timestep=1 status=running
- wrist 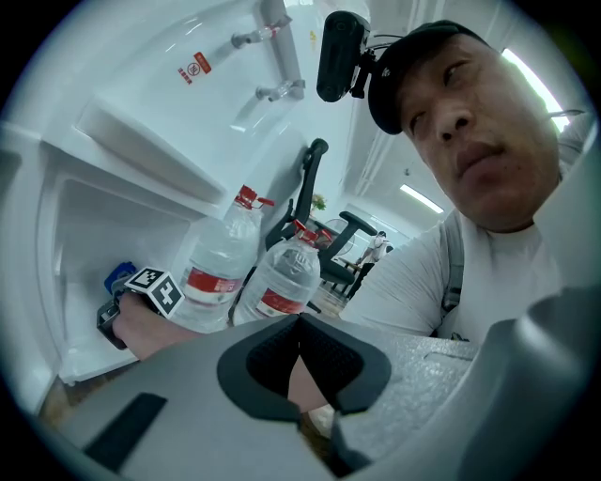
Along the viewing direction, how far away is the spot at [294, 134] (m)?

I'd estimate 0.77 metres.

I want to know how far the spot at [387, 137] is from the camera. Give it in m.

It's 1.97 metres away.

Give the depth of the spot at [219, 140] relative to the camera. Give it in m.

Depth: 0.19 metres.

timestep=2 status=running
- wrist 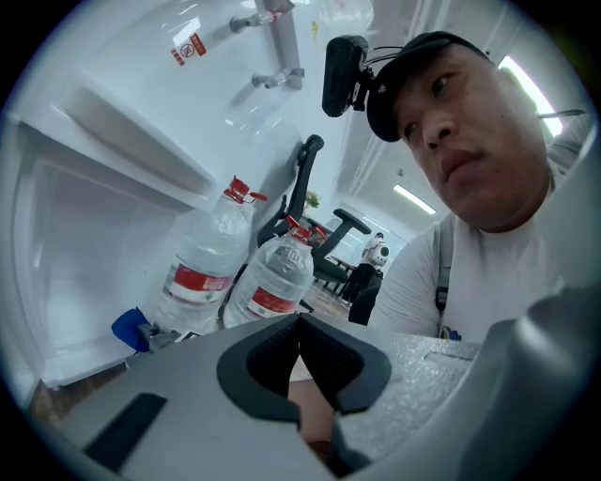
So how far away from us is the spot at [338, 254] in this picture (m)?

Roughly 4.19 metres from the viewpoint.

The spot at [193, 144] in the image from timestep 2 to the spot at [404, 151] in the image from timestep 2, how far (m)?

It's about 3.96 metres.

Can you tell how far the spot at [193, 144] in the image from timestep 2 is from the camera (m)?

It's about 0.15 metres away.

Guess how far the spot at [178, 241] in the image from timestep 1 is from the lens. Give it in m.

About 0.23 metres from the camera.

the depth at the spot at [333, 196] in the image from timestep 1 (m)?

It's roughly 3.03 metres from the lens.

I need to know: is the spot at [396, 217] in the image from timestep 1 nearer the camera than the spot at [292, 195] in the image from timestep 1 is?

No

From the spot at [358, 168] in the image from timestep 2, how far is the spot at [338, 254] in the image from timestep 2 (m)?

Straight line: 2.45 metres.

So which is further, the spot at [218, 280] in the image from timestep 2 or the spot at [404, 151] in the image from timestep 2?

Probably the spot at [404, 151] in the image from timestep 2.

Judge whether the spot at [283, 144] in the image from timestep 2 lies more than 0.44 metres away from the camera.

Yes

